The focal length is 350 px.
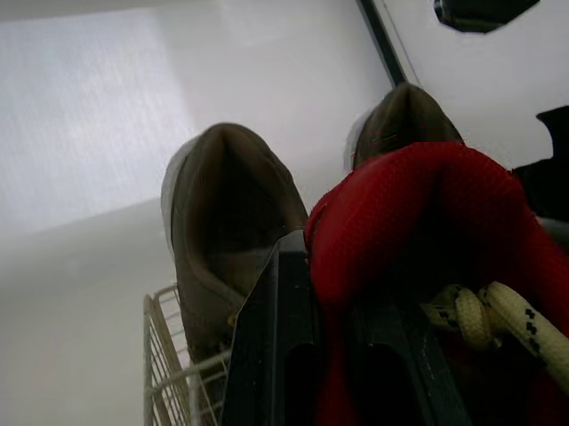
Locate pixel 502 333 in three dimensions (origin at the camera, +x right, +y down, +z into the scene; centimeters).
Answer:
(4.3, 2.4, 6.9)

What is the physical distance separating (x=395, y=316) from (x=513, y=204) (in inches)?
1.25

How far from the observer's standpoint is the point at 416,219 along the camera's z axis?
6.5cm

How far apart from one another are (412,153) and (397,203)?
0.010 m

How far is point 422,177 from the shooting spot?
64 mm

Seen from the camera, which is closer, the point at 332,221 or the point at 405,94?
the point at 332,221

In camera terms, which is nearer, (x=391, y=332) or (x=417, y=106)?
(x=391, y=332)

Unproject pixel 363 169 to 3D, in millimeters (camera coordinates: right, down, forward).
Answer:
(15, -9, 69)

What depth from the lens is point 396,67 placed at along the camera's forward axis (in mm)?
1024

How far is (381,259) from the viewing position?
0.063 meters

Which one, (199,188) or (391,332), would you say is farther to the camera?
(199,188)

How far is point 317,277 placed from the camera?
0.065 metres

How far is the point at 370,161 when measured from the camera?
6.9 centimetres

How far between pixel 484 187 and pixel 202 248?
0.140m

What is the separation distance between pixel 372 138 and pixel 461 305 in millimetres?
162

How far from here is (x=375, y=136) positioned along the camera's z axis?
217 millimetres

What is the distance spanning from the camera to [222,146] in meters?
0.177

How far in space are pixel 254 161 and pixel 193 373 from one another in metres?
0.110

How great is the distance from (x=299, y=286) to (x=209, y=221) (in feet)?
0.420

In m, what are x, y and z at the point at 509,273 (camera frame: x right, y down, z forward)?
(0.047, 0.013, 0.073)

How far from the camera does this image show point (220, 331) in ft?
0.566
